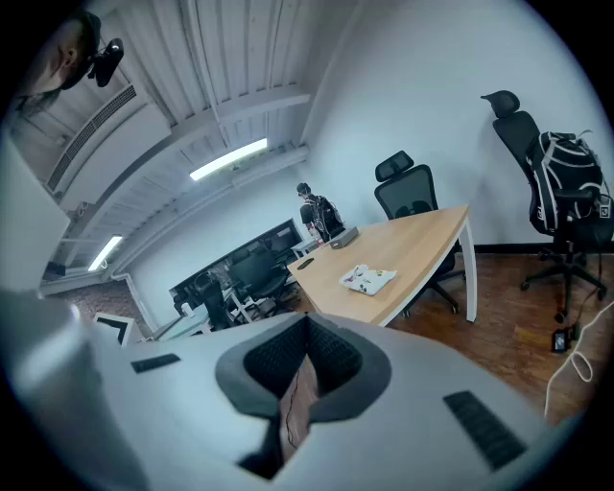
Can the camera see the pack right now? Reply YES or NO.
YES
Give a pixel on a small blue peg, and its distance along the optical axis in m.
I can't spot any small blue peg.
